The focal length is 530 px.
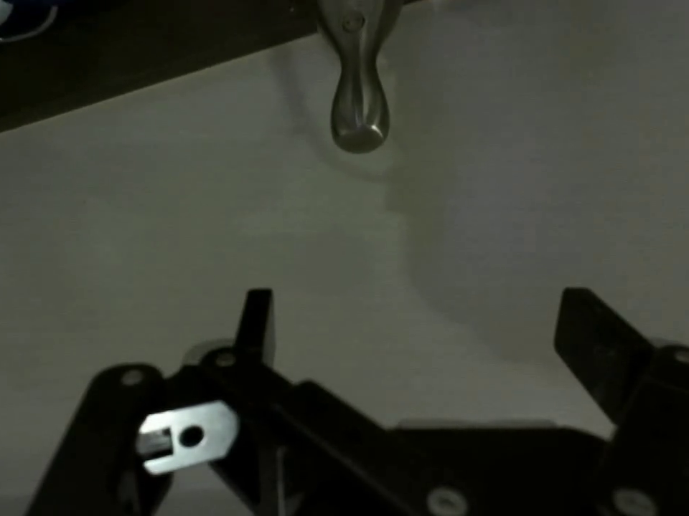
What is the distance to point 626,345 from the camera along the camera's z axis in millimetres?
130

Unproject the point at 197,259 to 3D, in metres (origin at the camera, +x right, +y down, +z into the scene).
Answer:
(-0.116, 0.001, 0.408)

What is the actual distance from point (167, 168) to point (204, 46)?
101 mm

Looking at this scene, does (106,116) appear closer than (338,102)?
No

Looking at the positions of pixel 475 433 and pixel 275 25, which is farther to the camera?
pixel 275 25

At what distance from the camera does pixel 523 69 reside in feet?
1.18

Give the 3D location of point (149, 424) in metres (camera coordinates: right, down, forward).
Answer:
(-0.038, 0.033, 0.101)

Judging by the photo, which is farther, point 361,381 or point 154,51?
point 154,51

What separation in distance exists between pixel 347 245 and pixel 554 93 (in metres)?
0.17

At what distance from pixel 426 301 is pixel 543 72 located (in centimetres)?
17.0

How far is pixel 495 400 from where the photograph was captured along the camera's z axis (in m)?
0.34

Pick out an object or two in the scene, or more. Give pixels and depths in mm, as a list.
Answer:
- wall (145,236): 422 mm
- handle (360,107): 231 mm

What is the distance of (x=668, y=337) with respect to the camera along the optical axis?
32.5 centimetres

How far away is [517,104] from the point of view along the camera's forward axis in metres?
0.36

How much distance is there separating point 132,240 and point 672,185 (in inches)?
15.22

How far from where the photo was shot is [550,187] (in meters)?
0.35

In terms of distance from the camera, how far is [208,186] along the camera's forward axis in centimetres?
41.1

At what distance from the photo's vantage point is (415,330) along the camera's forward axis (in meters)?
0.36
